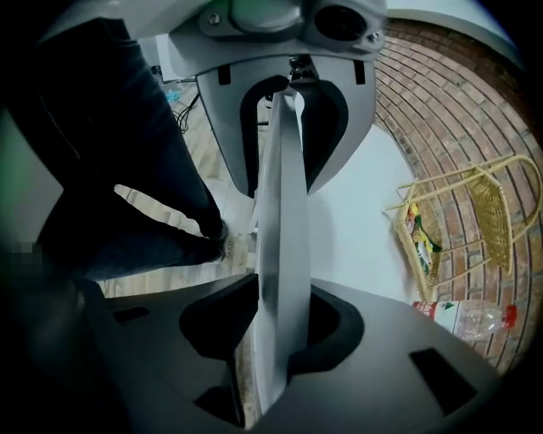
does the spot at (373, 255) exceed 0.4 m in distance from the camera
(A) No
(B) Yes
Answer:
A
Along the viewing direction, how far away is the spot at (327, 208)?
(A) 0.209 m
(B) 0.114 m
(C) 0.034 m
(D) 0.062 m
Answer:
A
Let me know the depth of the spot at (329, 246).
(A) 0.186 m
(B) 0.100 m
Answer:
A
Next: the spot at (208, 268) or the spot at (375, 228), which is closer to the camera?
(A) the spot at (208, 268)
(B) the spot at (375, 228)
Answer:
B
The spot at (329, 246) to the spot at (208, 268), how far?
(A) 0.454 m
(B) 0.245 m
(C) 0.844 m
Answer:
C
Which is at a greater distance from the camera, the spot at (220, 233) or the spot at (384, 263)?
(A) the spot at (220, 233)
(B) the spot at (384, 263)
Answer:
A
Between the spot at (384, 263) and the spot at (375, 228), how far is it?
(A) 0.130 m
(B) 0.070 m
Answer:
B
Distance of the spot at (327, 208) relative to the spot at (373, 255)?
(A) 0.125 m
(B) 0.026 m
(C) 0.012 m
(D) 0.057 m
Answer:
A
